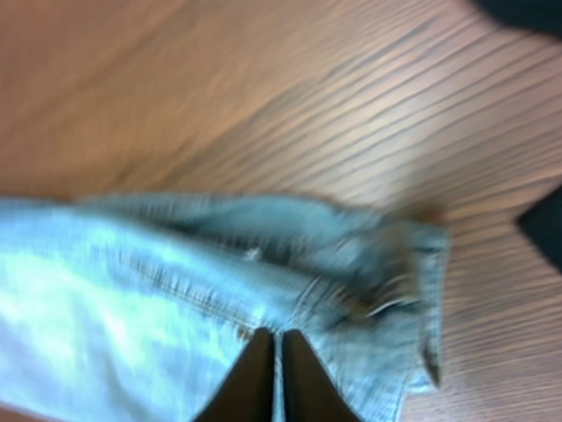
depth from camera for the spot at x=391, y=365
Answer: 25.4 cm
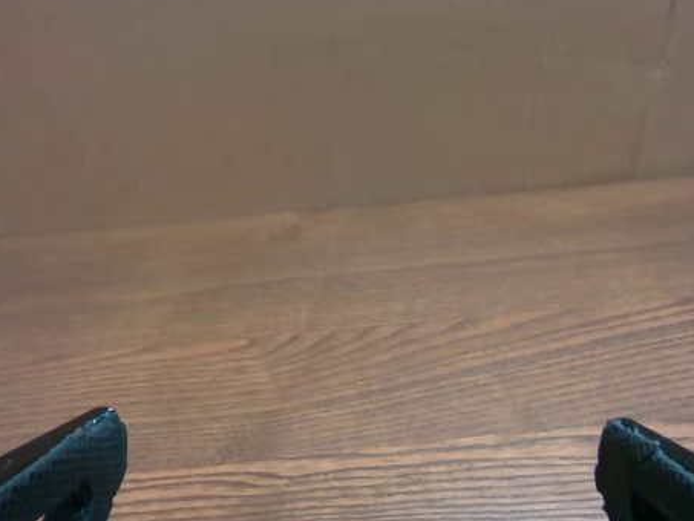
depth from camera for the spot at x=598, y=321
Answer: 38.5 cm
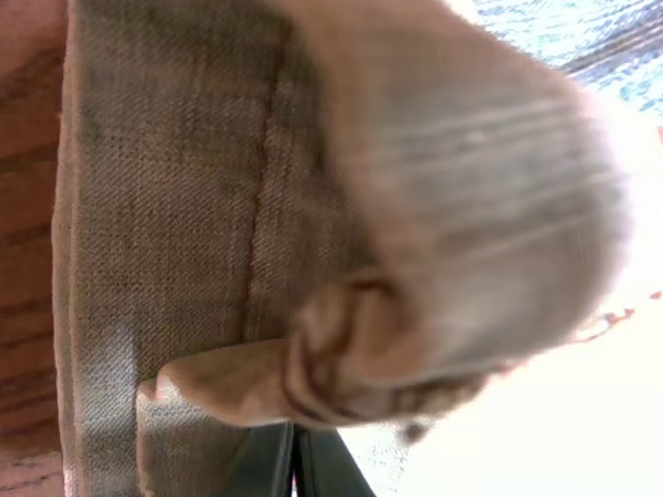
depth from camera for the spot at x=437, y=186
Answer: 8.3 cm
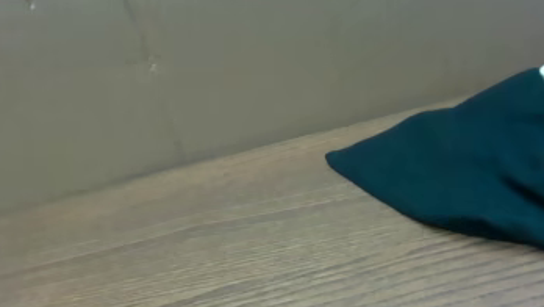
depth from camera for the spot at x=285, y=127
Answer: 64.4 cm
